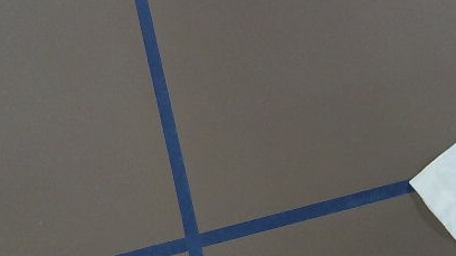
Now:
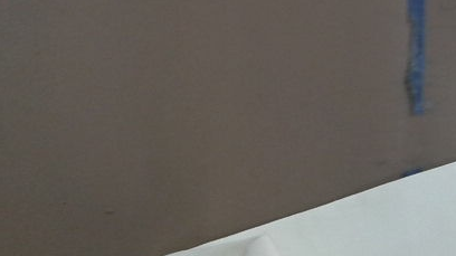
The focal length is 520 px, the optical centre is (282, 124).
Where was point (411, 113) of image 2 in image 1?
out of view
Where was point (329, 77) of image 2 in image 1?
out of view
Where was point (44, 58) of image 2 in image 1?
out of view
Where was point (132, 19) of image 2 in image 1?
out of view
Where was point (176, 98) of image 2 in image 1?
out of view
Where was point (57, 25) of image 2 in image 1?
out of view
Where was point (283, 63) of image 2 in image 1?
out of view
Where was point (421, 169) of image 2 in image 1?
out of view
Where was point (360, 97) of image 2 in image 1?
out of view
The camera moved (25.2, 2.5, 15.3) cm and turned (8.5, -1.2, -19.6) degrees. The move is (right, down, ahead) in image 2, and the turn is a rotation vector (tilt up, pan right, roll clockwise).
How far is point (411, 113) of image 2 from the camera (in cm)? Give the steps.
In image 1: out of view, so can't triangulate
Depth ≈ 27.0 cm
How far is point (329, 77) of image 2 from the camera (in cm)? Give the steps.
In image 1: out of view, so can't triangulate
Depth ≈ 27.4 cm
